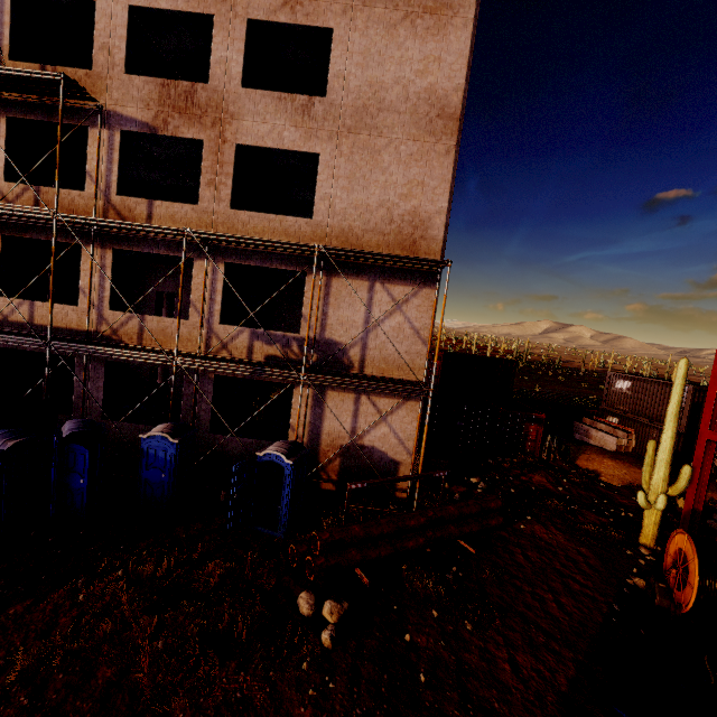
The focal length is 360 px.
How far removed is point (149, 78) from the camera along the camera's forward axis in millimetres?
12148

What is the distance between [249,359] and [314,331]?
2.60m

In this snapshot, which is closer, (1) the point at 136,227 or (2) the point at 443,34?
(1) the point at 136,227

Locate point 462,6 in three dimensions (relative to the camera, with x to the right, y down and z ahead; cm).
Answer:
(339, -1153, 1173)

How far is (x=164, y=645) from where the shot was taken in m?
6.31

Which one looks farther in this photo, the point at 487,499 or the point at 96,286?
the point at 96,286

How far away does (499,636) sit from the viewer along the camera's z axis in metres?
7.49

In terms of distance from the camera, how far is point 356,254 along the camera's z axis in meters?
10.8

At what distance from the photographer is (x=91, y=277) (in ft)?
41.0

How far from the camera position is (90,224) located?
39.3ft

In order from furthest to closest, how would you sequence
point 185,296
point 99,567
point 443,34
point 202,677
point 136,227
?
1. point 185,296
2. point 443,34
3. point 136,227
4. point 99,567
5. point 202,677

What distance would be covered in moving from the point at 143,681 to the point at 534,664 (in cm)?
697

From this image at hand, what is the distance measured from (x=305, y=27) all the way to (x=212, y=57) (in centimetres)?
328

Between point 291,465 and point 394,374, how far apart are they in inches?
193

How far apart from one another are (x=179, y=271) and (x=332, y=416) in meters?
14.0

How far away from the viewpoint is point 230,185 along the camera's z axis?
1237 centimetres

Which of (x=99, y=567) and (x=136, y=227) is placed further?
(x=136, y=227)

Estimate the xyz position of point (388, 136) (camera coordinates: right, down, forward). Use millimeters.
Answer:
(1003, -7516, 12117)

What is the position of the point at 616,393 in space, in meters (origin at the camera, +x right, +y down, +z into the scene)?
(17.40, 2.38, 24.16)

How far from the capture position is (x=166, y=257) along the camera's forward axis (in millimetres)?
16984

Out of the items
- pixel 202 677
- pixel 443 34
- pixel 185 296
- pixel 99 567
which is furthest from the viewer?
pixel 185 296

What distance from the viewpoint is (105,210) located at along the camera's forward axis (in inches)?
494

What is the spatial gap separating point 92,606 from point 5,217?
13.5 metres
